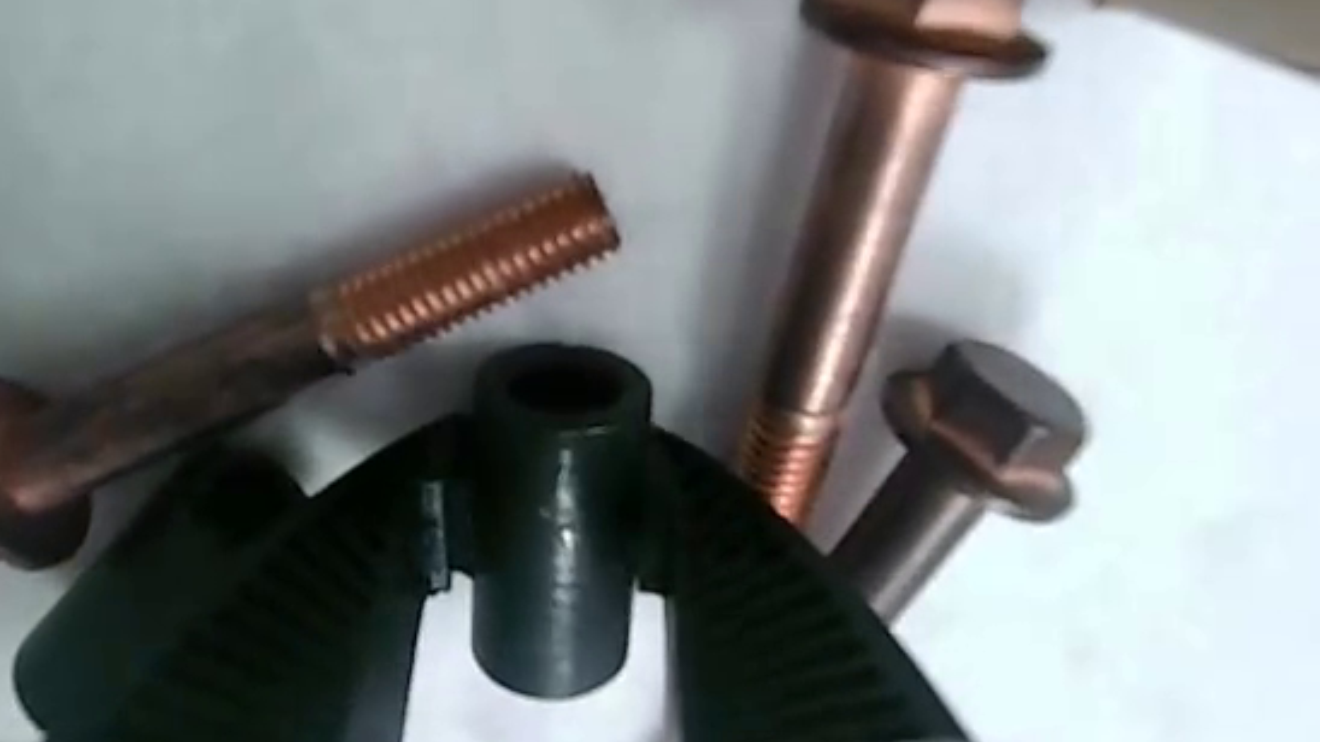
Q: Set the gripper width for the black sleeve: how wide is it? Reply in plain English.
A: Probably around 1.8 cm.
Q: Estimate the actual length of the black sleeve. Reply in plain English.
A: close to 3.9 cm
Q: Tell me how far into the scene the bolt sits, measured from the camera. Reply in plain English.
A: Around 10.5 cm.
